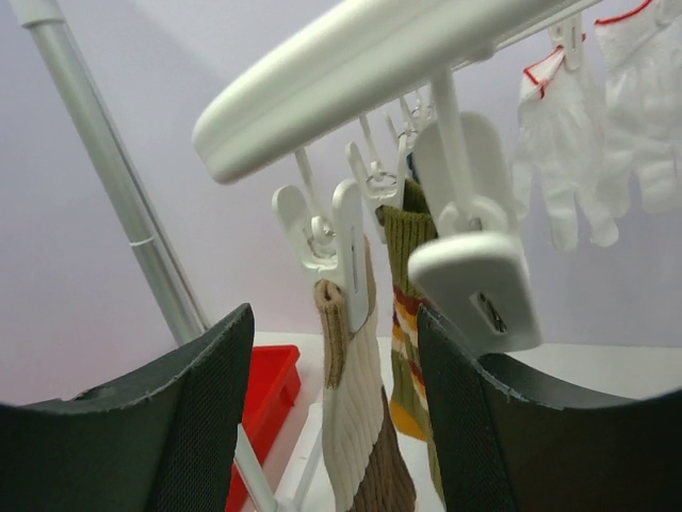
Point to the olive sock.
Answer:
(405, 321)

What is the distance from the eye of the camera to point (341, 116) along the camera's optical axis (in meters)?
0.09

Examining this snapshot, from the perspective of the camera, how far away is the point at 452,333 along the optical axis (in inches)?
4.43

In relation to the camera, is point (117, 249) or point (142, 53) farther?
point (117, 249)

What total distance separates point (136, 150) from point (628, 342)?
3.048ft

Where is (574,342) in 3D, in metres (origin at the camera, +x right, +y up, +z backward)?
(0.365, -0.133, -0.638)

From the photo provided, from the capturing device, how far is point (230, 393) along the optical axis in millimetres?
113

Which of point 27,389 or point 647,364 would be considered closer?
point 647,364

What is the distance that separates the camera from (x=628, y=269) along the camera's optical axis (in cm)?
55.8

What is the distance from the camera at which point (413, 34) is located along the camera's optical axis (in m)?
0.08

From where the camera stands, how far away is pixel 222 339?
10.8 cm

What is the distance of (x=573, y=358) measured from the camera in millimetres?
610

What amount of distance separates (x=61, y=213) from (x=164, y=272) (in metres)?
0.55

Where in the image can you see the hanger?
(352, 64)

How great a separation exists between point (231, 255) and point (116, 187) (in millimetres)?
555

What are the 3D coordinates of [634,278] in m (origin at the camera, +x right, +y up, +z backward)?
(0.402, -0.030, -0.559)

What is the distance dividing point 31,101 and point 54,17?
22.76 inches

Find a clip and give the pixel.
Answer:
(351, 228)

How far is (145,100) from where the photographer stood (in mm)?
767
